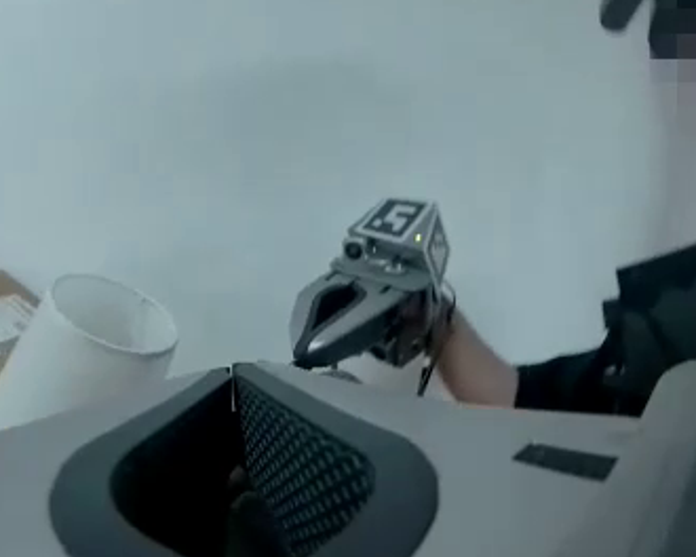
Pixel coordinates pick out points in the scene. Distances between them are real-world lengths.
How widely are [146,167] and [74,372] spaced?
17.26 inches

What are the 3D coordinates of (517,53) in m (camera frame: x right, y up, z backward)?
(0.355, 0.394, -0.517)

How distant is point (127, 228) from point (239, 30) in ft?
1.422

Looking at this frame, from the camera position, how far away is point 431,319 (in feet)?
1.117

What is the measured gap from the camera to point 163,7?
0.413 m

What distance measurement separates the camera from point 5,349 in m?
0.309

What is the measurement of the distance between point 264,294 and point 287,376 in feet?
1.401

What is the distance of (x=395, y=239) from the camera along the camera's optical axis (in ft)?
0.980

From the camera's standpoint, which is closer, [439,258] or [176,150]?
[439,258]

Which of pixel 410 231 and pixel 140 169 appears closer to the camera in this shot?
pixel 410 231

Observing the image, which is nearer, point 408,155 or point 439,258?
point 439,258

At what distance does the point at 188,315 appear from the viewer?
499 millimetres

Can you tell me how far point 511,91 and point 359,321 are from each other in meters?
0.540

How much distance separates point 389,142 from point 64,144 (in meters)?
0.642

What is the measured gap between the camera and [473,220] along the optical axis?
545mm

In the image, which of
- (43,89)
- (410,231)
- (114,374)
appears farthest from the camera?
(43,89)

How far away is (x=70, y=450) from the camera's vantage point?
5.1 cm

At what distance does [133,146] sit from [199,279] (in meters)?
0.281

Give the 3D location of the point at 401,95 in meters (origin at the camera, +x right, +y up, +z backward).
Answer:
(0.107, 0.300, -0.499)

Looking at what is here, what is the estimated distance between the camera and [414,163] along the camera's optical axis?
1.698 feet

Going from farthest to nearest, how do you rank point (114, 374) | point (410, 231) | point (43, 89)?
point (43, 89) > point (410, 231) > point (114, 374)

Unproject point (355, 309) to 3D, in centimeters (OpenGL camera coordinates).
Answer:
(0.6, -2.5, -26.9)

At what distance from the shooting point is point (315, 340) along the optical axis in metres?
0.248
